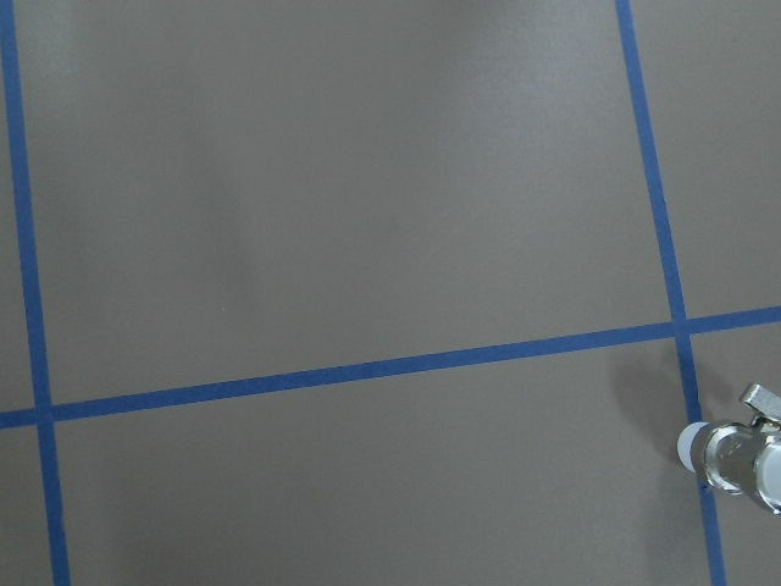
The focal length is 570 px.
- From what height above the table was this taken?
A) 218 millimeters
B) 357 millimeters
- B) 357 millimeters
